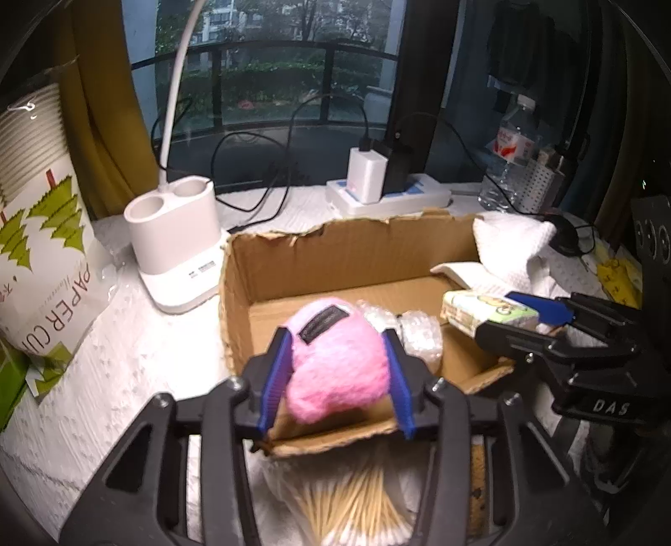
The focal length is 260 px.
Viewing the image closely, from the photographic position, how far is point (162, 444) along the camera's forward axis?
4.7 cm

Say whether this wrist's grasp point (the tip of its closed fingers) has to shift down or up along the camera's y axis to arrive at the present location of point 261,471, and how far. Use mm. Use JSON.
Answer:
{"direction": "down", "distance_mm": 84}

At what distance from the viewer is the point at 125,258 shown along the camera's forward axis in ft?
0.715

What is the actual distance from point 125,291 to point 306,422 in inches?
8.48

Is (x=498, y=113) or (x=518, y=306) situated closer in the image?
(x=518, y=306)

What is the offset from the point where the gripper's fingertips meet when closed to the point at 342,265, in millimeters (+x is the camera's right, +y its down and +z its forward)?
(7, -40, 71)

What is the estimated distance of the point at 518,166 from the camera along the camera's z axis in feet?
1.044

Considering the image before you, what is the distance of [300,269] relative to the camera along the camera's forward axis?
0.621 ft

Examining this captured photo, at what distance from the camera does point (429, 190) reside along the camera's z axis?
35.8 centimetres

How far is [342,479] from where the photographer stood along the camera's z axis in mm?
95

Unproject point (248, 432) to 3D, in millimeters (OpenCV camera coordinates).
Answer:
(-26, 49, 65)

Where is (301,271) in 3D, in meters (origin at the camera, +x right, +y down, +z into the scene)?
(-0.024, 0.000, 0.192)

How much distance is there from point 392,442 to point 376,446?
1.33 inches

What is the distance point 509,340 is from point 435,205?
0.287 meters

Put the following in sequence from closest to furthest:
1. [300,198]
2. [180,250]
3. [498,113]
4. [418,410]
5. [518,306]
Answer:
1. [418,410]
2. [518,306]
3. [180,250]
4. [300,198]
5. [498,113]

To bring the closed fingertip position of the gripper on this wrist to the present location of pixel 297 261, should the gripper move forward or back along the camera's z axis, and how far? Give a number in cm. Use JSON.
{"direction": "forward", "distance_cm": 5.4}

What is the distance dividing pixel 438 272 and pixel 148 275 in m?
0.283

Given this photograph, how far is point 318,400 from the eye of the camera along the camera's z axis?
0.097m

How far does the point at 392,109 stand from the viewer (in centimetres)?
40.7

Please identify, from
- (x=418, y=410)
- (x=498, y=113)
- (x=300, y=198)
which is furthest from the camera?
(x=498, y=113)

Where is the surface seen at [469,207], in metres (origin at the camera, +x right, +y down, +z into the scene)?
(0.238, -0.111, 0.393)

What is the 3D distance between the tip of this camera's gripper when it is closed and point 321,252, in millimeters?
75

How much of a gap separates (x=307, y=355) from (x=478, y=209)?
417mm

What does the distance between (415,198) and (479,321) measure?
0.235 metres

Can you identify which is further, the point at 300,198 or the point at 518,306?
the point at 300,198

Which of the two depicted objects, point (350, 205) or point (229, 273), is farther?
point (350, 205)

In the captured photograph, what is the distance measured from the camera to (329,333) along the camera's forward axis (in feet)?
0.360
